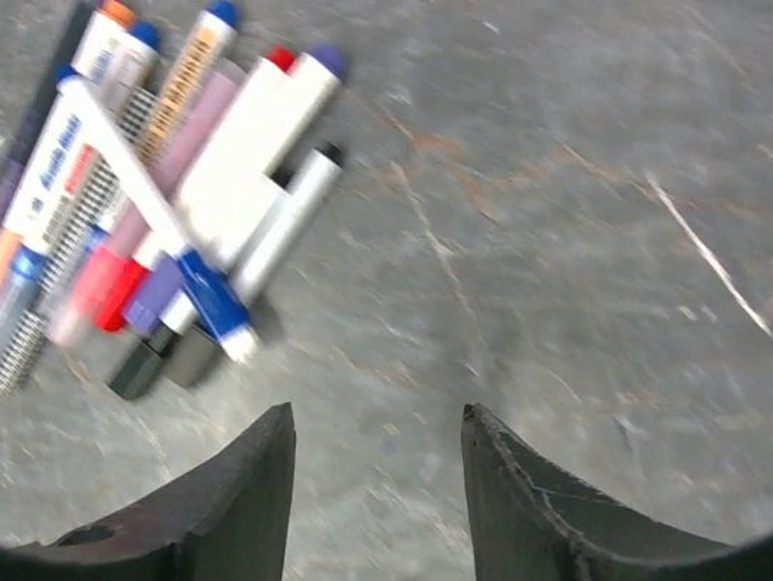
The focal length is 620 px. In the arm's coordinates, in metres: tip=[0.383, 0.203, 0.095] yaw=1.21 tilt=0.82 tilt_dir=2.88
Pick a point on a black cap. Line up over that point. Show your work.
Black cap: at (135, 374)
Spot straight below the gripper: (402, 376)
Error right in the image ≈ -0.101 m
Error up in the image ≈ 0.000 m
Image right, in the arm's axes = (cos(yaw), sin(yaw)) = (cos(1.21), sin(1.21)) = (0.353, 0.936)
Image up, in the arm's axes = (-sin(yaw), cos(yaw)) = (-0.936, 0.353)
Move = error right * image right + error up * image up = -0.101 * (0.353, 0.936) + 0.000 * (-0.936, 0.353) = (-0.036, -0.095) m
New position = tip + move = (0.383, 0.203) + (-0.036, -0.095) = (0.347, 0.108) m
Length of the move = sqrt((-0.036)^2 + (-0.095)^2) = 0.102 m
Lined up before moving (within 0.02 m)? 0.102 >= 0.02, so no
